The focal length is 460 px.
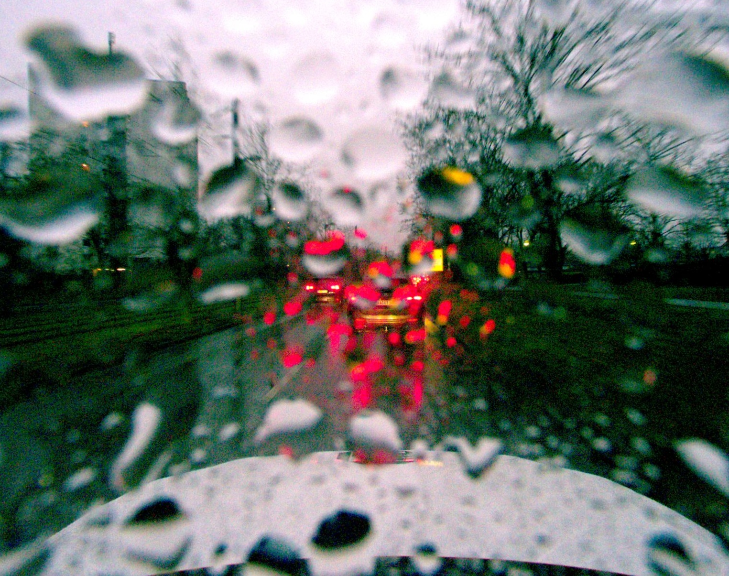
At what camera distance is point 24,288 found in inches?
1349

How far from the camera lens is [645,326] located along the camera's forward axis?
11.5 meters

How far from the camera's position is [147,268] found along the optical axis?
46.9 meters

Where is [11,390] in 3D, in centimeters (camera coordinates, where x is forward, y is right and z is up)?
(613, -459, -131)

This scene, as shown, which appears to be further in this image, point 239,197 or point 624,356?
point 239,197

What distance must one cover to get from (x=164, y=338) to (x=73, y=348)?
1876mm

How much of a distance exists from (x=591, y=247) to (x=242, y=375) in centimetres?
3945

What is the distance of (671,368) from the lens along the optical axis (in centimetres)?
651

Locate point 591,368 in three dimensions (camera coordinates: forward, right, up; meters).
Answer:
(6.56, 3.22, -1.11)

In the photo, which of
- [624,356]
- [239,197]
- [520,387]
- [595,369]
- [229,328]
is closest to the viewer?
[520,387]

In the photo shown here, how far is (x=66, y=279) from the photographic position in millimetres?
39649

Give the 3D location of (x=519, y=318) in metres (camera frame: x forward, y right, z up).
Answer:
(14.42, 4.87, -0.92)

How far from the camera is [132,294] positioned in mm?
44738

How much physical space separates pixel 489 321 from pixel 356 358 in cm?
512

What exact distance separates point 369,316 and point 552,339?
3882mm

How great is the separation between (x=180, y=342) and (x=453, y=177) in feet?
46.1

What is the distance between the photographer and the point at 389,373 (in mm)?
10134

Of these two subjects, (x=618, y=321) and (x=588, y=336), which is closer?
(x=588, y=336)

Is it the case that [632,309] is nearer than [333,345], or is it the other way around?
[333,345]

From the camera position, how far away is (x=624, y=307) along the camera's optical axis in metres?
16.9

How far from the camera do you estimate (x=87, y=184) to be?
23.8 meters

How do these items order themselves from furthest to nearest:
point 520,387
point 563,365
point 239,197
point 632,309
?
point 239,197 → point 632,309 → point 563,365 → point 520,387

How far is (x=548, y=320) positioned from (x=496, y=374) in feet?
23.1
